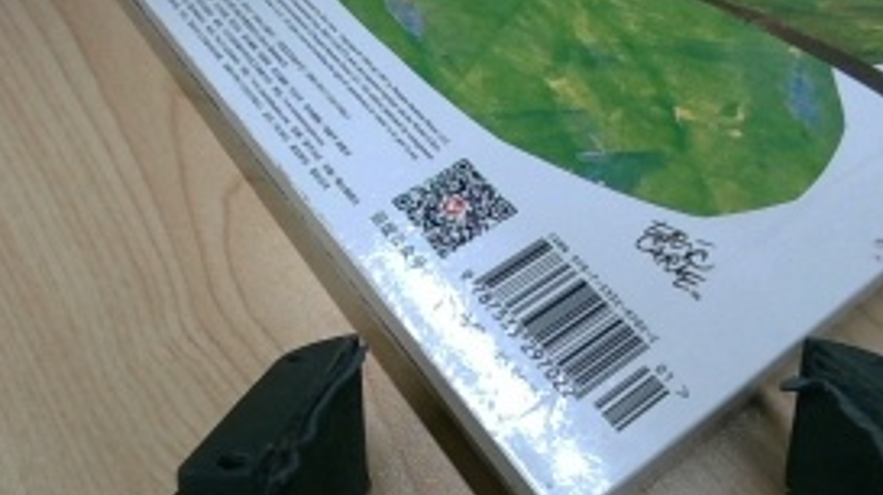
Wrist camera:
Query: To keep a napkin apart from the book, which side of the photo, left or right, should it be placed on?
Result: Left
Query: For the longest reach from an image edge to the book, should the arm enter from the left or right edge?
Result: Left
